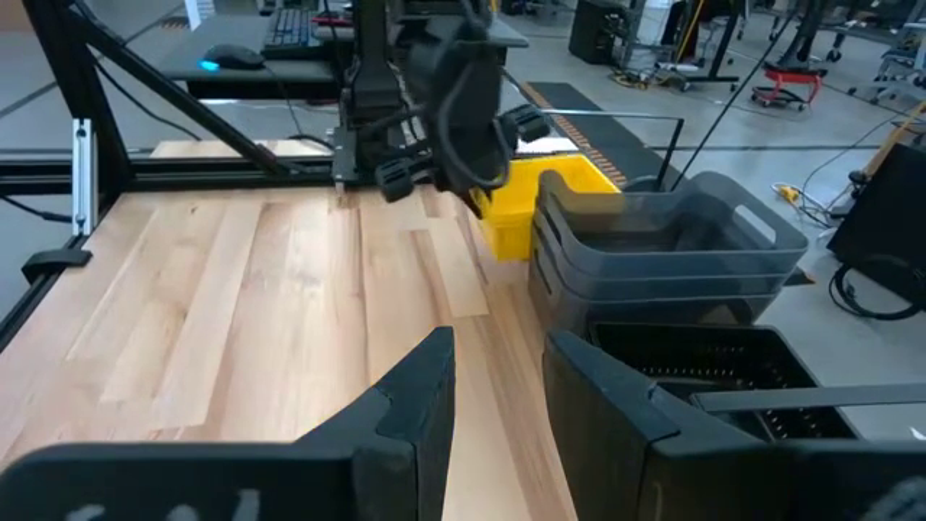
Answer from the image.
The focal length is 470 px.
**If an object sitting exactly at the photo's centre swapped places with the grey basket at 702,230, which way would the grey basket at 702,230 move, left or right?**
left

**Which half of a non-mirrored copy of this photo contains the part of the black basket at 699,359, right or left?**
right

